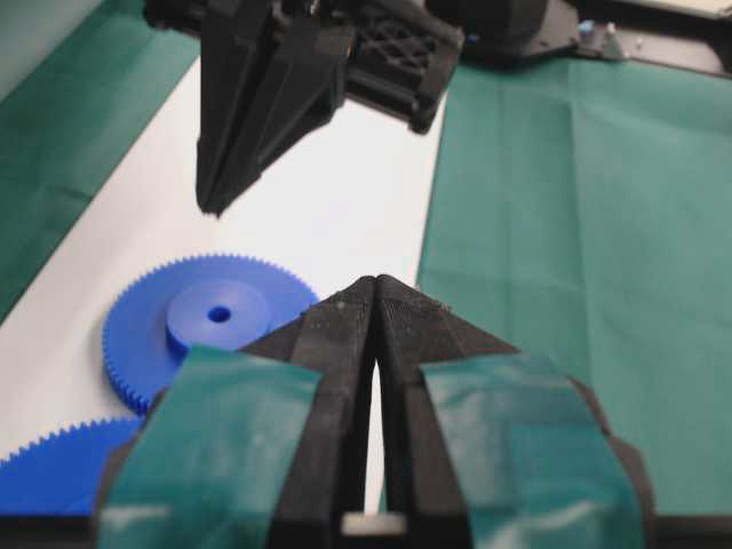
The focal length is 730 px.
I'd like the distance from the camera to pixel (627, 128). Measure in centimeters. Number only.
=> 63.8
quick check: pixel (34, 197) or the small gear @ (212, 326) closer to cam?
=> small gear @ (212, 326)
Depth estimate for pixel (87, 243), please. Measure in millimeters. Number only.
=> 446
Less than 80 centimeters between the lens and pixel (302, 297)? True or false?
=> true
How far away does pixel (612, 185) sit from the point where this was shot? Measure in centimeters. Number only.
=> 56.4
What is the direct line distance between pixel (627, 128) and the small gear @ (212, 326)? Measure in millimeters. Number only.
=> 439
